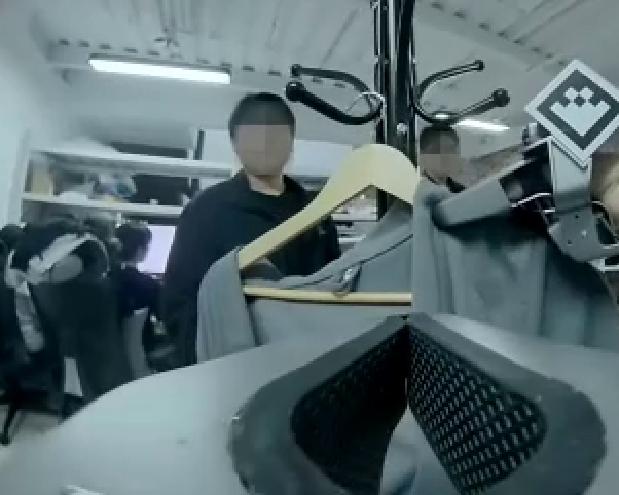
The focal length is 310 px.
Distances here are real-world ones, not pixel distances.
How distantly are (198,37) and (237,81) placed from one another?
58.4 centimetres

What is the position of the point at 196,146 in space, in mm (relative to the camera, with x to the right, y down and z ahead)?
(-1430, -1164, 3704)

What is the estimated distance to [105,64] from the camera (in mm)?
1977

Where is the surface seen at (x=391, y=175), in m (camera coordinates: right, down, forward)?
(0.081, -0.070, 0.296)

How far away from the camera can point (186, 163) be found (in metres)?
2.569

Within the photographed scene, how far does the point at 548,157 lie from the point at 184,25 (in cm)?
274.9

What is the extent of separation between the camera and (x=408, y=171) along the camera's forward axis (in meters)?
0.289

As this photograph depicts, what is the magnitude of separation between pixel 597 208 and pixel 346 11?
2241mm

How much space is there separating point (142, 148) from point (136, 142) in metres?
0.108

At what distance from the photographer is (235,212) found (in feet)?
2.722

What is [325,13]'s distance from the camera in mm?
1775

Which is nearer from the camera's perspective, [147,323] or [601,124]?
[601,124]

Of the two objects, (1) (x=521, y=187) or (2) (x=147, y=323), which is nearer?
(1) (x=521, y=187)

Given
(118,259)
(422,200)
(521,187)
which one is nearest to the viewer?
(521,187)

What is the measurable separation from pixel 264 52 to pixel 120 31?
4.182 ft

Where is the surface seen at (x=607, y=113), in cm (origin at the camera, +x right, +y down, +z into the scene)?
(20.7, -8.2, 13.8)

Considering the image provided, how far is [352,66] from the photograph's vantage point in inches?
95.19

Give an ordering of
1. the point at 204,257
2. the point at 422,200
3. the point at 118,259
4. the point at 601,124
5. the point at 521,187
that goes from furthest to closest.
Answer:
1. the point at 118,259
2. the point at 204,257
3. the point at 422,200
4. the point at 521,187
5. the point at 601,124

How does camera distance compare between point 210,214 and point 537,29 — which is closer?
point 210,214

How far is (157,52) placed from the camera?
242.3 centimetres

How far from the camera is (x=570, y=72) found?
153 millimetres

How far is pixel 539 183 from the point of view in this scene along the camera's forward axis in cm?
19.3

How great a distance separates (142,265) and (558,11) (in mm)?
3087
